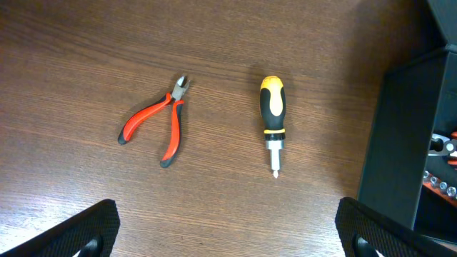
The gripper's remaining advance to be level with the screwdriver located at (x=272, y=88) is 185 millimeters.
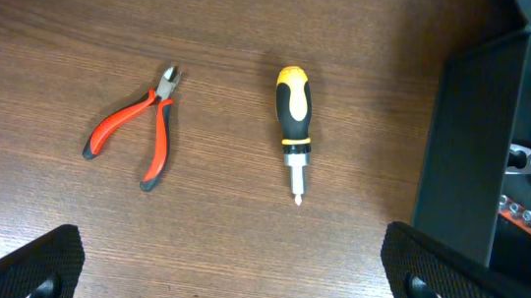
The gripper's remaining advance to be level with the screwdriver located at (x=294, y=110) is 173 millimeters.
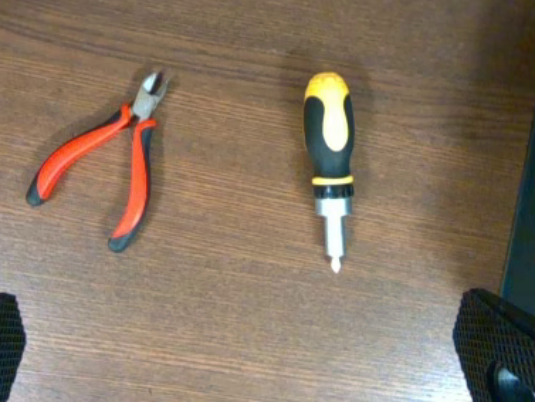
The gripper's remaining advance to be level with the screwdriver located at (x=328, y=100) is 183 millimeters.
